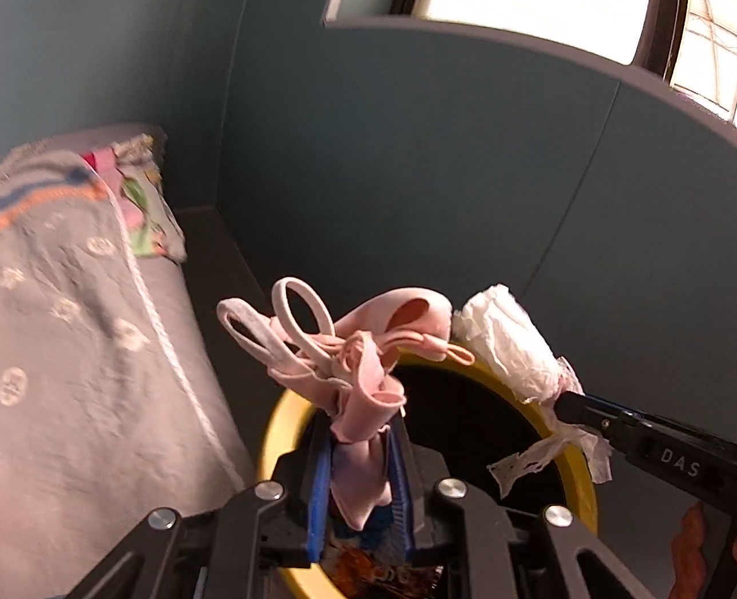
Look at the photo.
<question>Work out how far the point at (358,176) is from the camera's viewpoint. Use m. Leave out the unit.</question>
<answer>0.650</answer>
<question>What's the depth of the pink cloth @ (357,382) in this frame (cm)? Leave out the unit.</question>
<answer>9.3</answer>
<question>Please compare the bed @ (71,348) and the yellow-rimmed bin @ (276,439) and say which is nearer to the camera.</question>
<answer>yellow-rimmed bin</answer>
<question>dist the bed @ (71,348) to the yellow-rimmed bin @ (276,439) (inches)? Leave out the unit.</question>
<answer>10.6</answer>
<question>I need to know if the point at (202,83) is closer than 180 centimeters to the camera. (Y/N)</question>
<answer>Y</answer>
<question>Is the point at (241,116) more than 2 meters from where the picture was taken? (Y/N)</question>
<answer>N</answer>
